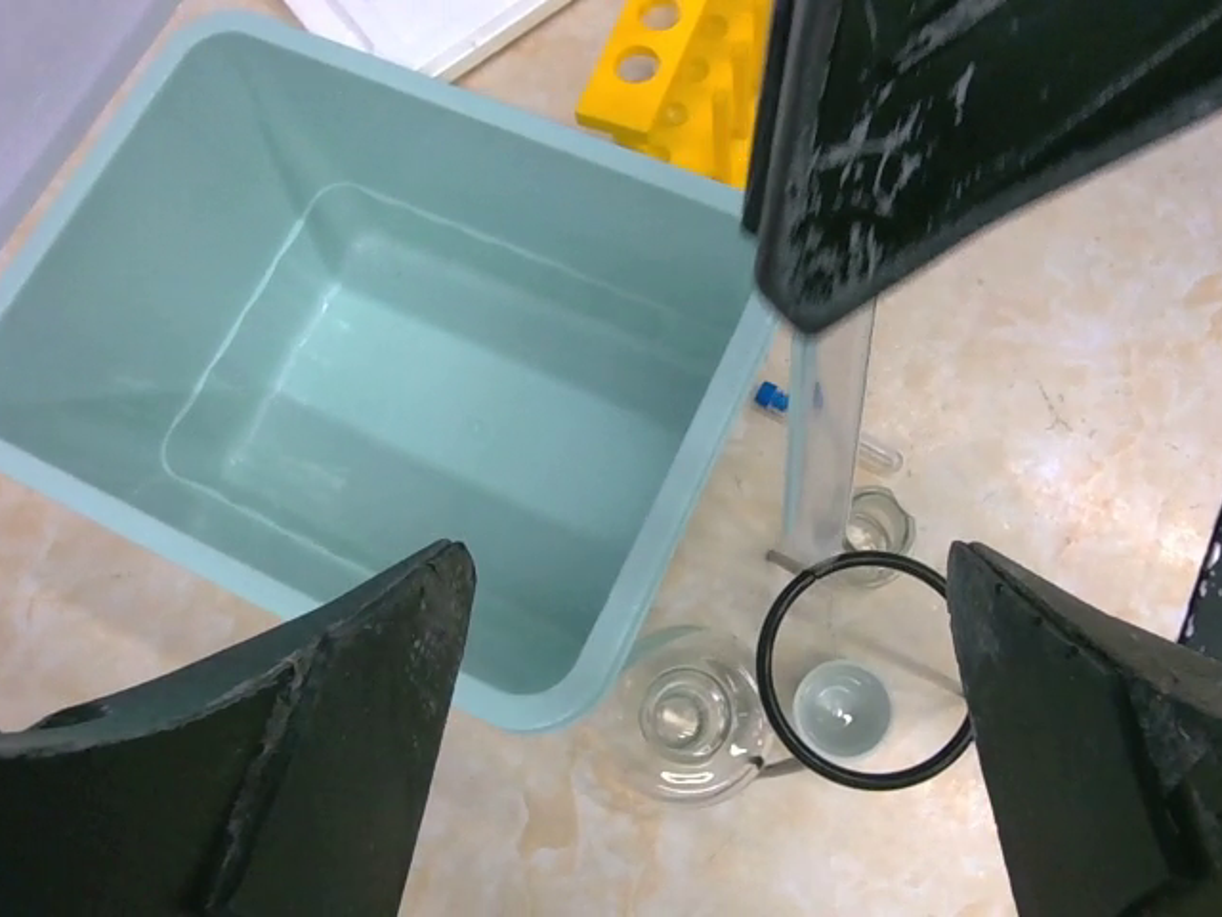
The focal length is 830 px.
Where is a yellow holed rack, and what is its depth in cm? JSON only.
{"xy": [673, 86], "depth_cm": 40.0}
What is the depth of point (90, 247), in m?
0.340
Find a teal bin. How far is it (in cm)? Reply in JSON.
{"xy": [369, 325], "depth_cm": 46.6}
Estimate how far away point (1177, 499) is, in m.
0.419
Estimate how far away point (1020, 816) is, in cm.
11.4
